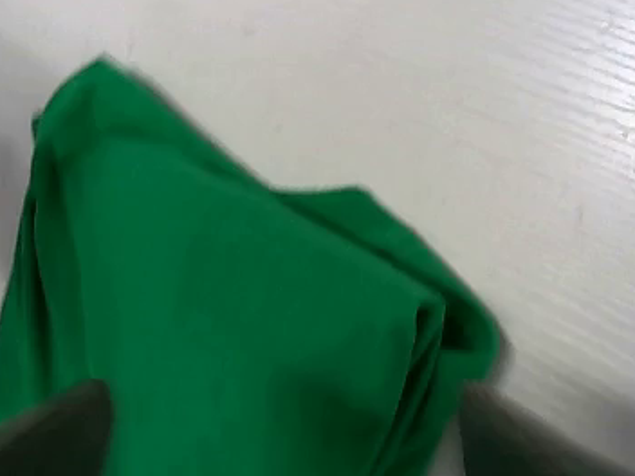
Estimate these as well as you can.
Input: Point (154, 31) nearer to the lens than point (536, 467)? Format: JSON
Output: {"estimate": false}
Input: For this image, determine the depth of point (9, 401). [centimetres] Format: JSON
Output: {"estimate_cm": 31.8}
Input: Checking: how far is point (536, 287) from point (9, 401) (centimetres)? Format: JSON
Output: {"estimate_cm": 24.2}
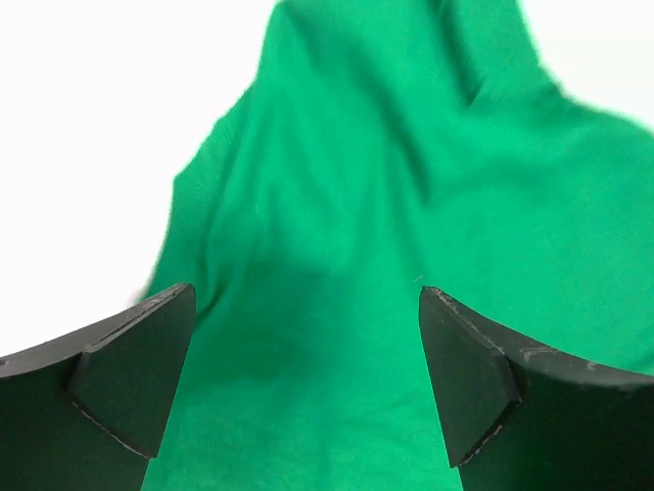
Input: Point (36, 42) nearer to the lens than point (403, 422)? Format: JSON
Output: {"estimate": true}
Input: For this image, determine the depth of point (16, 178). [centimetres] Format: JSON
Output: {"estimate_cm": 19.9}
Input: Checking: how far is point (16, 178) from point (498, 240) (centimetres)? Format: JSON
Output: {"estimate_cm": 28.3}
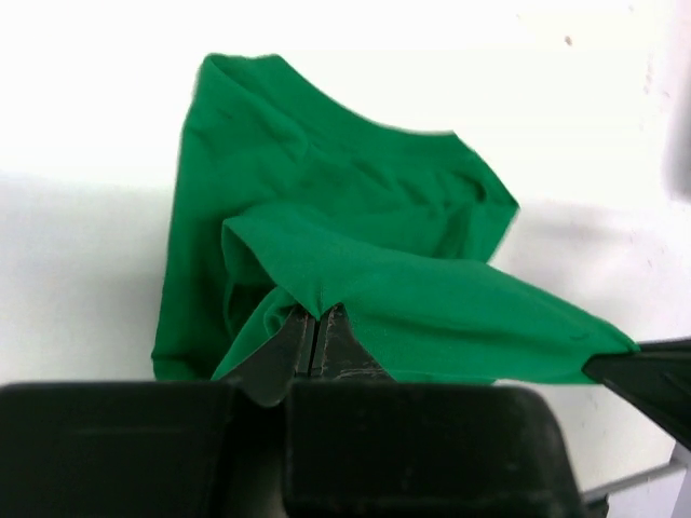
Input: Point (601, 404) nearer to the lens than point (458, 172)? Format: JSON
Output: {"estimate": false}
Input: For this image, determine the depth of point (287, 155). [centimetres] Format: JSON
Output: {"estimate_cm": 25.8}
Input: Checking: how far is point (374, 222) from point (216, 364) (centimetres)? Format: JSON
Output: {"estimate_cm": 14.0}
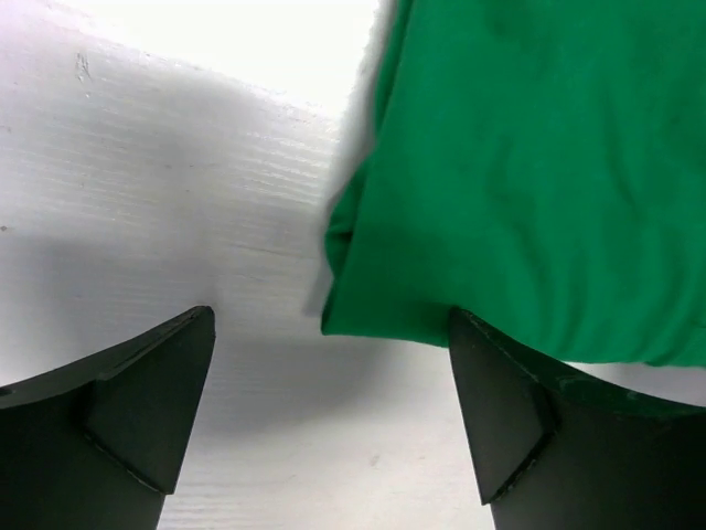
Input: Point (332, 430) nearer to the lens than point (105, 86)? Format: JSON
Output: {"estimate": false}
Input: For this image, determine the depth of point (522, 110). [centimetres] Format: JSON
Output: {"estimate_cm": 15.3}
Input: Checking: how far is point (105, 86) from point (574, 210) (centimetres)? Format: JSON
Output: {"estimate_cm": 17.2}
